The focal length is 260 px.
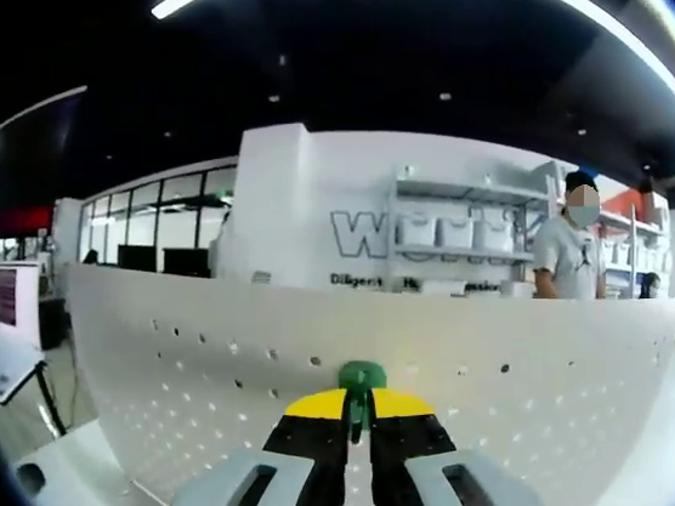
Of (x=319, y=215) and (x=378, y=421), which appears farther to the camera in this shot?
(x=319, y=215)

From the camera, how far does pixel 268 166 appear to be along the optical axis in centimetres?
258.5

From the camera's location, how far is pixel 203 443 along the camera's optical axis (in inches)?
5.65

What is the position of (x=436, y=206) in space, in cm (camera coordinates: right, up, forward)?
(99.7, 48.1, 245.6)

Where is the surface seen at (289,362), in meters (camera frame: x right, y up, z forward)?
(-0.027, -0.059, 0.129)

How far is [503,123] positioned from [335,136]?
1.849m

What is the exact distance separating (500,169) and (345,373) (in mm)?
3036

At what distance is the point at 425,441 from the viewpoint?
0.190 ft

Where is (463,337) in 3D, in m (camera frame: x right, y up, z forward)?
(0.062, -0.042, 0.112)

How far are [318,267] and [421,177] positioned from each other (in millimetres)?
1383

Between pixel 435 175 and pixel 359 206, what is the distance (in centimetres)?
87.6

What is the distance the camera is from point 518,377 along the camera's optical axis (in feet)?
0.341

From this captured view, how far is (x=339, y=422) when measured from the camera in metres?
0.073

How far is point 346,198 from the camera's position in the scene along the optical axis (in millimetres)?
2676

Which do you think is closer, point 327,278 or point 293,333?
point 293,333

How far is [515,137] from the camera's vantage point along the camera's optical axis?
2152 mm

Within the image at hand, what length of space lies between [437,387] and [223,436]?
0.152 meters

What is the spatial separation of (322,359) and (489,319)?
89mm

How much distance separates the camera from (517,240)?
1994mm

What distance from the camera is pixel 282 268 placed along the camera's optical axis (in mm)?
2507

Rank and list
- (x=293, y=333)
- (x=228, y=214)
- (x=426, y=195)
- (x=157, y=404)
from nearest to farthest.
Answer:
(x=293, y=333), (x=157, y=404), (x=426, y=195), (x=228, y=214)

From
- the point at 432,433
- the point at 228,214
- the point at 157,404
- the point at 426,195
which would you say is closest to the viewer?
the point at 432,433
